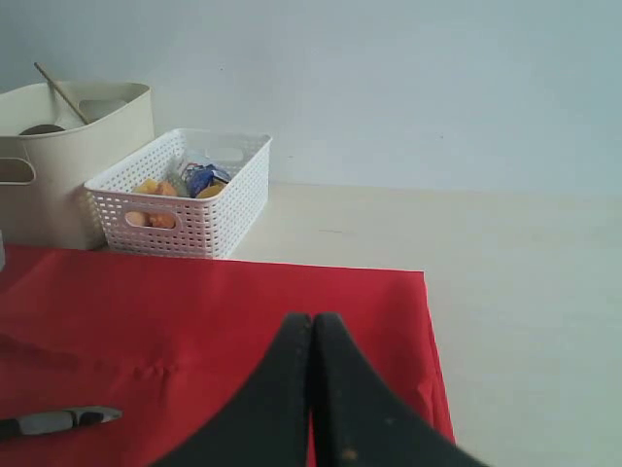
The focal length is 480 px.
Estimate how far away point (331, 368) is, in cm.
8.9
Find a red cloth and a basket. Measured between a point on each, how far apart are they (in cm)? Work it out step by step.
Red cloth: at (154, 338), depth ≈ 40.2 cm
Basket: at (212, 224), depth ≈ 48.2 cm
Difference in the image plane ≈ 9.9 cm
Depth difference = 48.2 − 40.2 = 8.0 cm
Straight-line distance = √(difference in the image plane² + depth difference²) = √(9.9² + 8.0²) = 12.7 cm
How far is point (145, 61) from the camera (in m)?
0.66
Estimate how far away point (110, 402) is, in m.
0.35
